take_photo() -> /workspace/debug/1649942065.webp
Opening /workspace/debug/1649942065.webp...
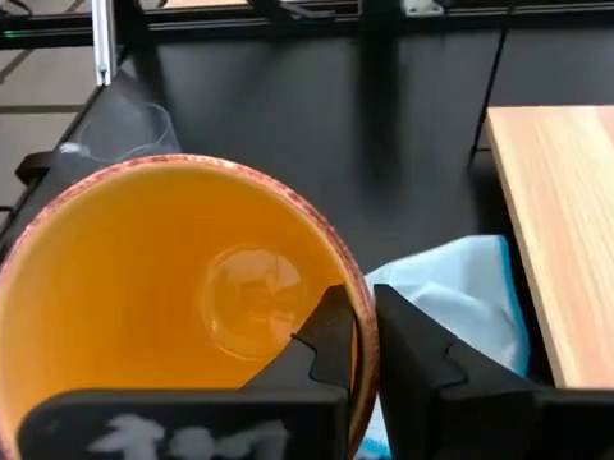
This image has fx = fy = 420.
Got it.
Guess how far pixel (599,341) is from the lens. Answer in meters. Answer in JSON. {"answer_m": 0.233}
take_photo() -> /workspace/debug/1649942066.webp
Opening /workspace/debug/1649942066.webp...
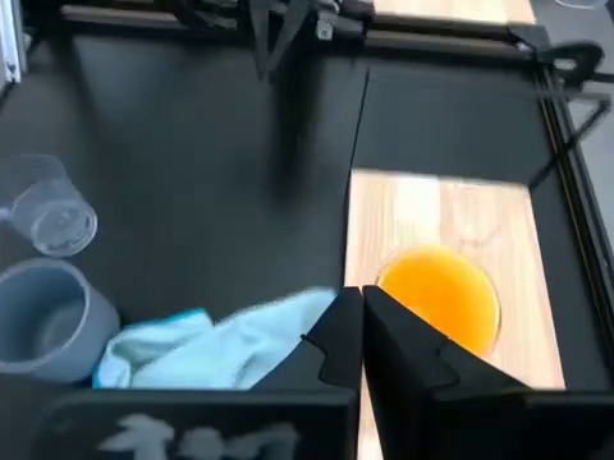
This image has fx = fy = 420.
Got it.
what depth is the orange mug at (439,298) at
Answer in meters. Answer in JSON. {"answer_m": 0.277}
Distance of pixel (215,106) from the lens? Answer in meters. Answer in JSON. {"answer_m": 0.542}
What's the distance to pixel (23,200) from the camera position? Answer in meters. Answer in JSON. {"answer_m": 0.419}
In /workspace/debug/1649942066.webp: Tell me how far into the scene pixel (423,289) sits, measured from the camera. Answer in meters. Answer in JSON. {"answer_m": 0.281}
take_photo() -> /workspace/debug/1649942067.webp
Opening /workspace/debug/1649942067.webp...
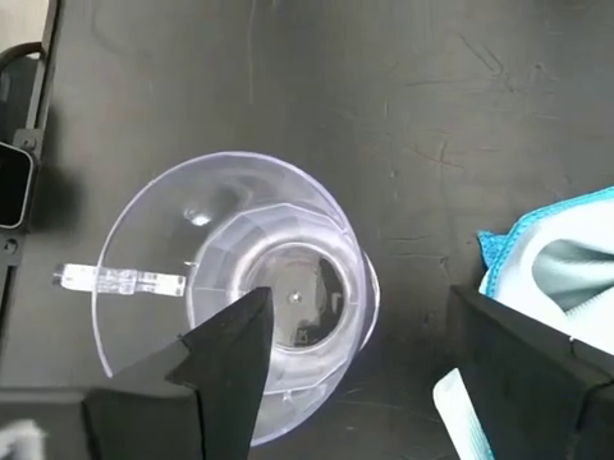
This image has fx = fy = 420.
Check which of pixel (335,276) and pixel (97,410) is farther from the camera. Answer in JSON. {"answer": "pixel (335,276)"}
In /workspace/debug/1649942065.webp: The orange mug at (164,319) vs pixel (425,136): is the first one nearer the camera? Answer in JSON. {"answer": true}
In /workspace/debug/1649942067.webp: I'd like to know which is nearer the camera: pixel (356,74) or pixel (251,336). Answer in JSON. {"answer": "pixel (251,336)"}
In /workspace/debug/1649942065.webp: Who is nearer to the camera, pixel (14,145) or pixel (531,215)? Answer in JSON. {"answer": "pixel (531,215)"}
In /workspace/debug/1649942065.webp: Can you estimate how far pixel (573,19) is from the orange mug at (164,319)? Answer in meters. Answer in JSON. {"answer_m": 0.661}
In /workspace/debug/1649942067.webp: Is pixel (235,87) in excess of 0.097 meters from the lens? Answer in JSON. {"answer": true}
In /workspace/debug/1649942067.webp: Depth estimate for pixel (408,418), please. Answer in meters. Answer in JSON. {"answer_m": 0.161}
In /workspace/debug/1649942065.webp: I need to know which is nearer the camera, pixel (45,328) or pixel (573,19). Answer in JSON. {"answer": "pixel (45,328)"}
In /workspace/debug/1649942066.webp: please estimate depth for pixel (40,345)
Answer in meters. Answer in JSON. {"answer_m": 0.393}
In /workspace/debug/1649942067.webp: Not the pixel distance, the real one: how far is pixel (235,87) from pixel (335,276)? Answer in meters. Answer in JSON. {"answer_m": 0.107}
